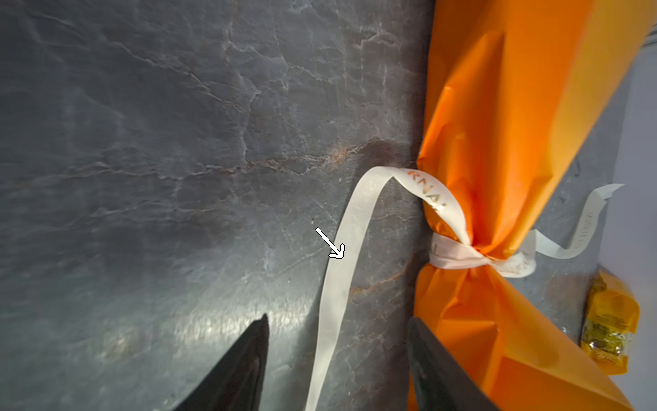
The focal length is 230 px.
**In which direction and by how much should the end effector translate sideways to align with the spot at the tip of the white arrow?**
Right by 0.8 cm

